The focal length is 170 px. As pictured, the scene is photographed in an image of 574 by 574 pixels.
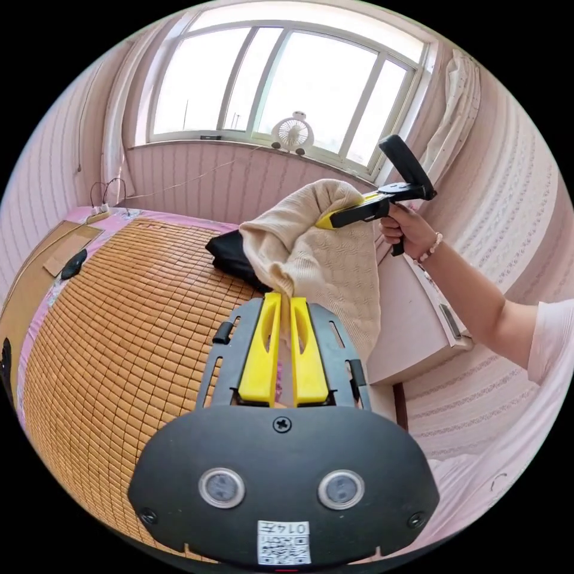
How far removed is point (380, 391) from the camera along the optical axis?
3.599 ft

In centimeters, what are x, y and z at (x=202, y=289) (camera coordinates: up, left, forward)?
(0.9, 30.1, 53.5)

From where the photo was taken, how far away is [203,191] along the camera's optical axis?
1.06 meters

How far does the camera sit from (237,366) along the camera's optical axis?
2.72 inches

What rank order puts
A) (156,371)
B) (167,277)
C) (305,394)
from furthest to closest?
(167,277), (156,371), (305,394)

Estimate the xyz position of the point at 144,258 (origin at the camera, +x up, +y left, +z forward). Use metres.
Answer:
(0.145, 0.615, 0.540)

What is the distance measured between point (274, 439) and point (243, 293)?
0.56m

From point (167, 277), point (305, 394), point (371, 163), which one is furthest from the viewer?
point (371, 163)

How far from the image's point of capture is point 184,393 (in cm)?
31.8

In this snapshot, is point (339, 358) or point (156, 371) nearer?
point (339, 358)

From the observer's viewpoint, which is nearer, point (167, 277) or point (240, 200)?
point (167, 277)

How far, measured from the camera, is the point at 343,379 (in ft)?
0.22

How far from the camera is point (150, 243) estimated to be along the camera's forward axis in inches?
23.57

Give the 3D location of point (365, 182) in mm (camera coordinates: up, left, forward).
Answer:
(750, -515, 938)

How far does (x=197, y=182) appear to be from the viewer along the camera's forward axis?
1007 millimetres

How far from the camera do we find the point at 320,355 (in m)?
0.08

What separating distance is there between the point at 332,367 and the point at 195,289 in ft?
1.89

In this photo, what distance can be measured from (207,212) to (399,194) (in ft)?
4.68

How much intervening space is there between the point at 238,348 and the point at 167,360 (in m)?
0.44

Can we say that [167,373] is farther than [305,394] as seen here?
Yes

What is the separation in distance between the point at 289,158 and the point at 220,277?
0.91 m

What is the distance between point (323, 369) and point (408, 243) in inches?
10.40

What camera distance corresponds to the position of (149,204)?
1.11 metres
